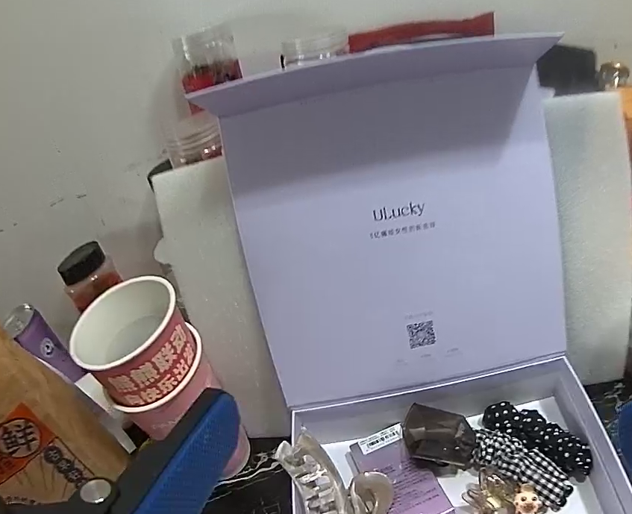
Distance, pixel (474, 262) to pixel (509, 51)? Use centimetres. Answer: 14.8
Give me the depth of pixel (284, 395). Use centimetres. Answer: 35.0
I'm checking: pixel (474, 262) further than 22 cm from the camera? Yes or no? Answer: Yes
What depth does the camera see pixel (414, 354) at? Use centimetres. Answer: 32.9
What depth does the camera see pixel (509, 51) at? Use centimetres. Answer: 24.7
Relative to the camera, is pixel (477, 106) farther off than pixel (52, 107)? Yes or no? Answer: No
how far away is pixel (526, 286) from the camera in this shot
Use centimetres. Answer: 30.8
